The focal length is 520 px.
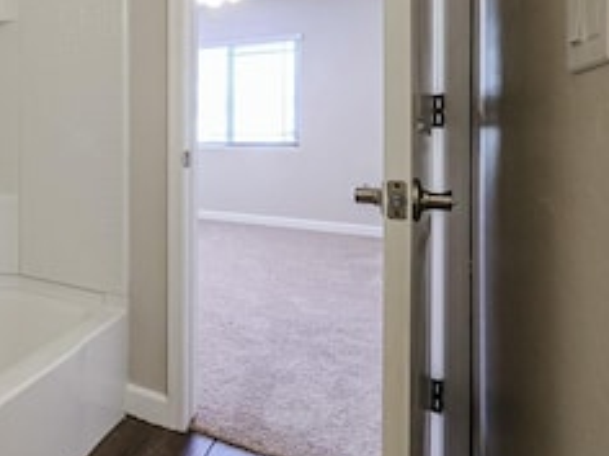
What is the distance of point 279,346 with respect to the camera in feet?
9.02

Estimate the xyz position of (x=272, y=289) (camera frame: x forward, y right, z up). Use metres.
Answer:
(3.65, -0.28, -0.37)

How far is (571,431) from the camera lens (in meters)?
0.88

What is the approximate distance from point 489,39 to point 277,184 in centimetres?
442

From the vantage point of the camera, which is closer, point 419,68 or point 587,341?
point 587,341

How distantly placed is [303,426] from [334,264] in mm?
2422

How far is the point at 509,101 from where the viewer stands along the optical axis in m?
1.16

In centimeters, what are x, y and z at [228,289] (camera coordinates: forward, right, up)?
(356, -55, -38)

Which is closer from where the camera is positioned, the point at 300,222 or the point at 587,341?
the point at 587,341

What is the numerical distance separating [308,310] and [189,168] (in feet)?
5.53

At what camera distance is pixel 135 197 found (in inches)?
71.8

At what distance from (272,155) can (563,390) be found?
4.93 meters

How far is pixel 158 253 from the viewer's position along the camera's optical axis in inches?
72.4

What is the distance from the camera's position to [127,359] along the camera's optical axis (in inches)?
75.0

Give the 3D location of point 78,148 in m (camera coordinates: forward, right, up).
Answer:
(1.81, -0.84, 0.29)

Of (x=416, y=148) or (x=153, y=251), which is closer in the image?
(x=416, y=148)

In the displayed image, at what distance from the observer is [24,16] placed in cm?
175

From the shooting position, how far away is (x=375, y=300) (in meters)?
3.62

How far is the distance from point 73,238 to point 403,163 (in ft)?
4.66

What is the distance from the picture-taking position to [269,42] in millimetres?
5486

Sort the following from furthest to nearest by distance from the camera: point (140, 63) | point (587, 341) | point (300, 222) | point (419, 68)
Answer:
point (300, 222) → point (140, 63) → point (419, 68) → point (587, 341)

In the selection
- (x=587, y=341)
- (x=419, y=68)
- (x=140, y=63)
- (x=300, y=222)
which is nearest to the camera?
(x=587, y=341)

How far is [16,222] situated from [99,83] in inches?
27.9
